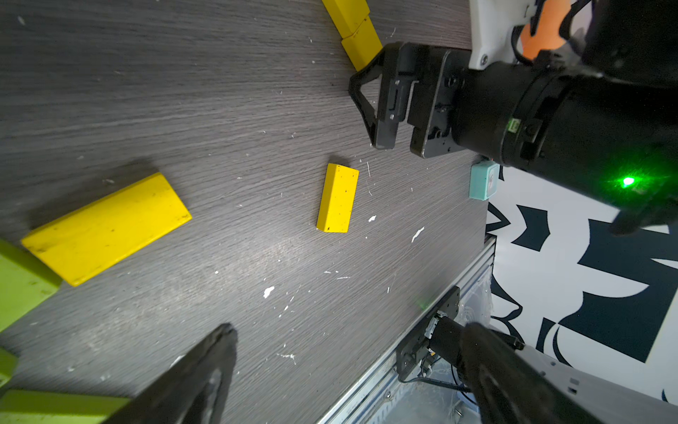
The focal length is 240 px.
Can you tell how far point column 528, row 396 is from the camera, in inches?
2.5in
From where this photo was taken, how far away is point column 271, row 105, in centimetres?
18.2cm
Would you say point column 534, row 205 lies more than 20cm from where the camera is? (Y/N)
Y
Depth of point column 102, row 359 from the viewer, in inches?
5.6in
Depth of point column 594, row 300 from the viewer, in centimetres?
50.2cm
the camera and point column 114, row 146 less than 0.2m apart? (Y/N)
Y
